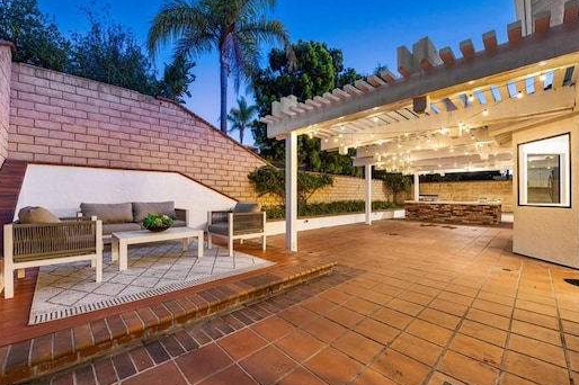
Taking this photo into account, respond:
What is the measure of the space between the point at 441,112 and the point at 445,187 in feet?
31.3

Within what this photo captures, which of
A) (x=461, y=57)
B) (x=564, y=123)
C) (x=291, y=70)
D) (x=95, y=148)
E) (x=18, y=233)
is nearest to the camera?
(x=18, y=233)

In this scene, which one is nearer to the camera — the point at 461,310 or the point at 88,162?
the point at 461,310

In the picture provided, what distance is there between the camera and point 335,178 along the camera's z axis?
9.62 meters

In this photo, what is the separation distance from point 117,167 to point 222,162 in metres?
2.34

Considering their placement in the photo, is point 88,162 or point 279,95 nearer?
point 88,162

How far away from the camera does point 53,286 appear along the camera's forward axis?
2638mm

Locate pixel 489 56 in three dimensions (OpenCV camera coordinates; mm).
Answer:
(2156, -1458, 2850)

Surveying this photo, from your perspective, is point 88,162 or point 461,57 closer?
point 461,57

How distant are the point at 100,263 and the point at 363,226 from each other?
24.7 ft

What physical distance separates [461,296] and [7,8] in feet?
32.6

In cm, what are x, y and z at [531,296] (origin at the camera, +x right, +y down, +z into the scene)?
(271, 118, 290)

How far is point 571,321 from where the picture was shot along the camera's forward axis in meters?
2.33

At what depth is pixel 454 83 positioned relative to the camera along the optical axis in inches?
120

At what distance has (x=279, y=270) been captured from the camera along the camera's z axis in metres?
3.33

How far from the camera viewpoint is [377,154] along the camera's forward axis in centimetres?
833

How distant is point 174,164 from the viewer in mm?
5917

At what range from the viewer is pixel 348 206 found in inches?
383

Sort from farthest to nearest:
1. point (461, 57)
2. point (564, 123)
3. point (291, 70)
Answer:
point (291, 70), point (564, 123), point (461, 57)

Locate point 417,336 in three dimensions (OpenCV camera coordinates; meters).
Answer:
(1.03, 1.17, 2.06)

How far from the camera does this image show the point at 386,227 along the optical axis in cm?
851

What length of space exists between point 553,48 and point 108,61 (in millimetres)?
8457

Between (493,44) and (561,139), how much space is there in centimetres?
296
